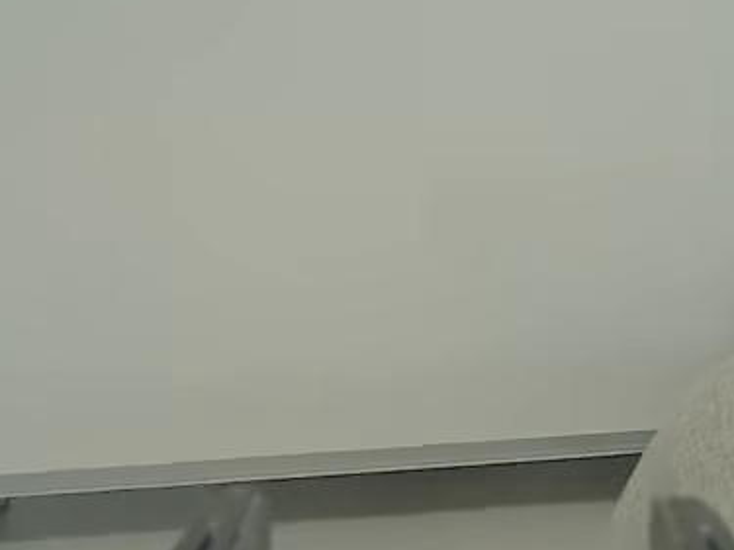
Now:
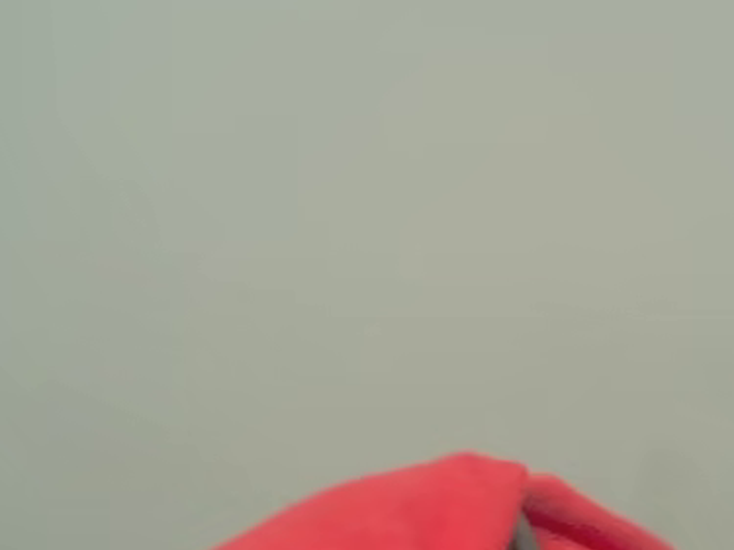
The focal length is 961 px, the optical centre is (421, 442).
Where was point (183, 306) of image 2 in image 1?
out of view
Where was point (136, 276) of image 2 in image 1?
out of view
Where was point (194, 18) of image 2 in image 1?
out of view
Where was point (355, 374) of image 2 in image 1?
out of view
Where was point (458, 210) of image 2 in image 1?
out of view
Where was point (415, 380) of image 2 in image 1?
out of view
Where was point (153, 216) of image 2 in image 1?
out of view
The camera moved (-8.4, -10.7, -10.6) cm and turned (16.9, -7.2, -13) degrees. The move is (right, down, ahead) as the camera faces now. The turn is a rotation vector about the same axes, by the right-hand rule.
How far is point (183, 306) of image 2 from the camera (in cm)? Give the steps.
Match in image 1: out of view, so can't triangulate
Estimated depth ~ 61.2 cm
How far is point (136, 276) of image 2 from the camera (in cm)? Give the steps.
Match in image 1: out of view, so can't triangulate
Estimated depth ~ 60.9 cm
